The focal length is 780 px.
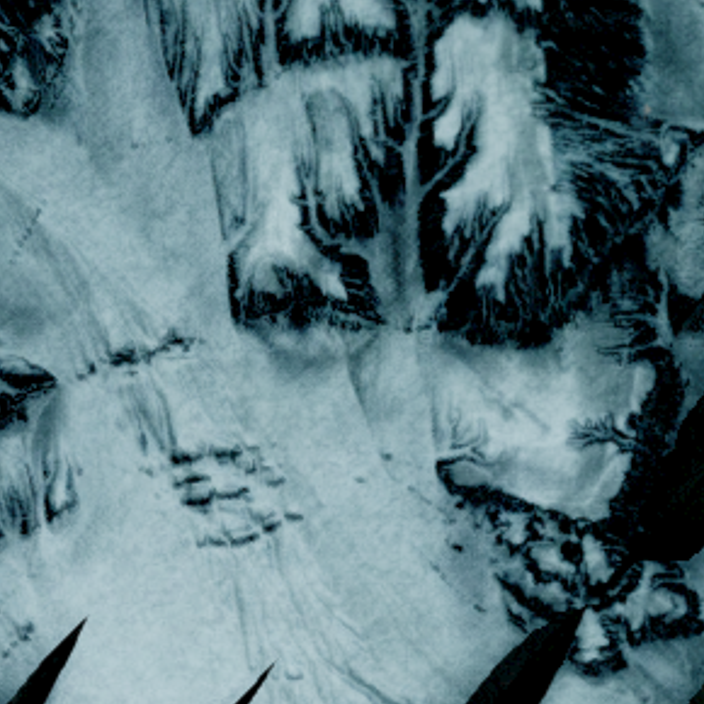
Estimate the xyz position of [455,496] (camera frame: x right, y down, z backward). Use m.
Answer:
(0.11, 0.16, -0.86)

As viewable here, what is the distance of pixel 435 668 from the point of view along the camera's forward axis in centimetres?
85

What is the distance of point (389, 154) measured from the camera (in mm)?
829

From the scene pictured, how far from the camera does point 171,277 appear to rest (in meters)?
0.88

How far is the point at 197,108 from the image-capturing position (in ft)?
2.81

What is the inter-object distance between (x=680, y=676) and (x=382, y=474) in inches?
15.1

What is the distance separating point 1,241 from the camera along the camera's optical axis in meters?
0.87

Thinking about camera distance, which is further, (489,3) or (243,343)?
(243,343)

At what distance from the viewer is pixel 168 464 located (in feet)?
2.88

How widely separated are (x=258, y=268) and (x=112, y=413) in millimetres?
241

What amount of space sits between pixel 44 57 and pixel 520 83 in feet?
1.65

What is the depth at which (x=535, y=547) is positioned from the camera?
82 centimetres

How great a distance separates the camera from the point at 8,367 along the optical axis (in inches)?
34.1

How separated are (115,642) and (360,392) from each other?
0.42 meters

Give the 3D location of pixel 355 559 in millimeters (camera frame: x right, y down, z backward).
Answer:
(2, 236, -862)

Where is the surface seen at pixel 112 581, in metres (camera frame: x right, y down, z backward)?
(-0.29, 0.28, -0.88)

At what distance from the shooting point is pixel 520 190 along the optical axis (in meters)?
0.78

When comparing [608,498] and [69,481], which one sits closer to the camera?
[608,498]

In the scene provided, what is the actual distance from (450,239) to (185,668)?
1.85 ft

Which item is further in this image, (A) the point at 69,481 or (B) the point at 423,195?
(A) the point at 69,481

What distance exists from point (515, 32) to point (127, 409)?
0.55 m
